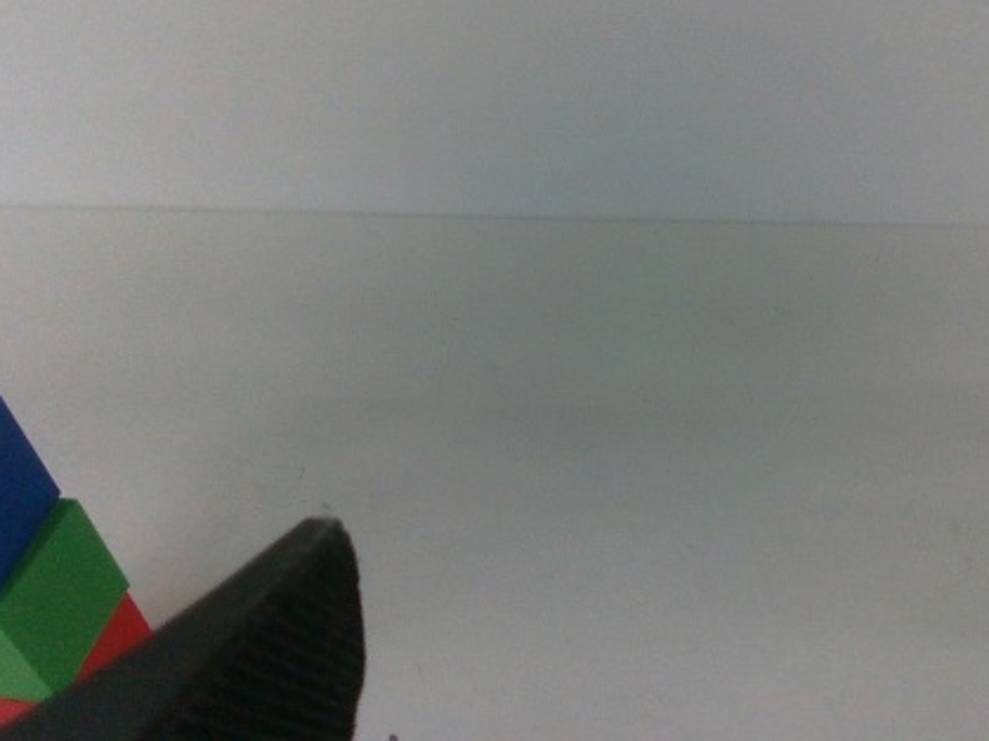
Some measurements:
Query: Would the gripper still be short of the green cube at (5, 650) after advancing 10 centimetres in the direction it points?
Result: Yep
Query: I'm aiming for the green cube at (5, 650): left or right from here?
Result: left
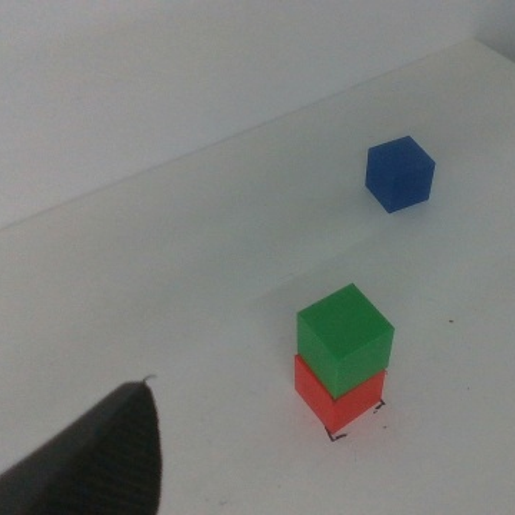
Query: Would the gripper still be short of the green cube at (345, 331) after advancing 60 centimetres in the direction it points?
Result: Nope
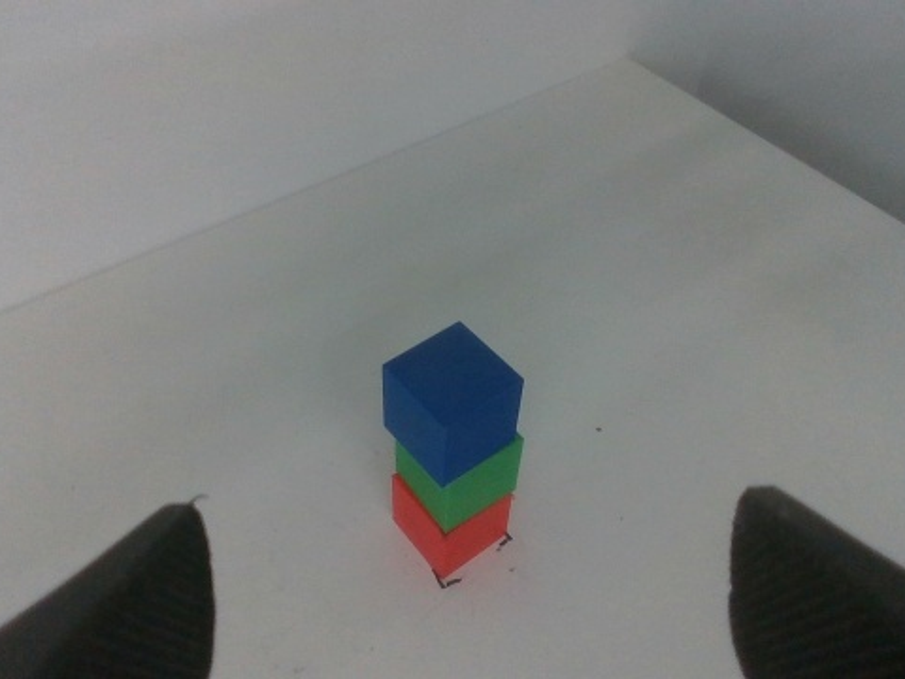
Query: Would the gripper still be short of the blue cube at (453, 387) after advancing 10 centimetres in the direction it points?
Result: Yep
